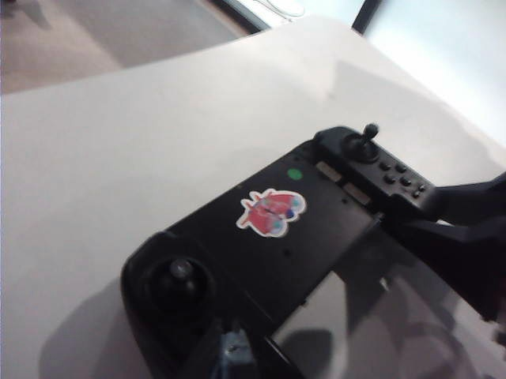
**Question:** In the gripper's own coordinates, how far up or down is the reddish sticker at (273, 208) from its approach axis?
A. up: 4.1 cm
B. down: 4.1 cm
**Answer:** B

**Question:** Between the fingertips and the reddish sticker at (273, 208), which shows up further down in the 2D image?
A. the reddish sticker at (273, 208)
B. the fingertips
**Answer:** B

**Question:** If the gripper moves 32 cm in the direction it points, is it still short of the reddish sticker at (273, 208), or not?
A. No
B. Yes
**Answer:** A

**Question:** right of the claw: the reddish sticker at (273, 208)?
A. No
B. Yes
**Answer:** B

